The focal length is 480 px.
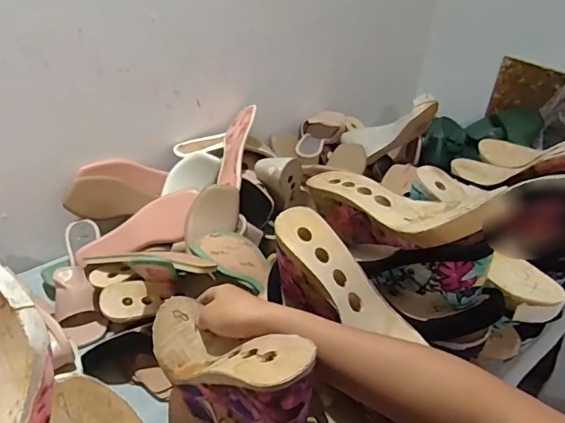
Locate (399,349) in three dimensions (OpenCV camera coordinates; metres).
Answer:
(0.090, 0.106, 0.366)

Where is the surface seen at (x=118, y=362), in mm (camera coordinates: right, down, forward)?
(-244, 225, 708)

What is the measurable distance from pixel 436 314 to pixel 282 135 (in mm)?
683

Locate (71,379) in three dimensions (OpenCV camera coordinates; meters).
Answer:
(-0.185, 0.148, 0.418)

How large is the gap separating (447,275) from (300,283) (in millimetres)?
154

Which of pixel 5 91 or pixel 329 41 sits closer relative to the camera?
pixel 5 91

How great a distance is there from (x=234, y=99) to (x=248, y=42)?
119 mm

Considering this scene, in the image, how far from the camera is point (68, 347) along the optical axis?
0.684 metres

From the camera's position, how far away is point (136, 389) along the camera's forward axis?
690 mm

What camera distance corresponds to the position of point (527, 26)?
1.096 m

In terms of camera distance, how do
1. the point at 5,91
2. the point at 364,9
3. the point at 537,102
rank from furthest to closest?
the point at 364,9
the point at 537,102
the point at 5,91

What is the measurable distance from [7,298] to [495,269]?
51.3cm

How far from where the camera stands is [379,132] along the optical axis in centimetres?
115.5

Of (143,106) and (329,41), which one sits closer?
(143,106)

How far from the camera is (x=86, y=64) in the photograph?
2.575 feet

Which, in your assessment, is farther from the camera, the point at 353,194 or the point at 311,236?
the point at 353,194

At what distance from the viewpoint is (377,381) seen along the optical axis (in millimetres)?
363

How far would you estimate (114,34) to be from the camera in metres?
0.788

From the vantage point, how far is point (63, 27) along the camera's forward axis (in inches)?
29.05

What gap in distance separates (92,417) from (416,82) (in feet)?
4.084

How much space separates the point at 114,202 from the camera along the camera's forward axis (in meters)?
0.894

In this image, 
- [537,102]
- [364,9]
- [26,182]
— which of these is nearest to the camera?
[26,182]

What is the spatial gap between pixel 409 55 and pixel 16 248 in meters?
1.105
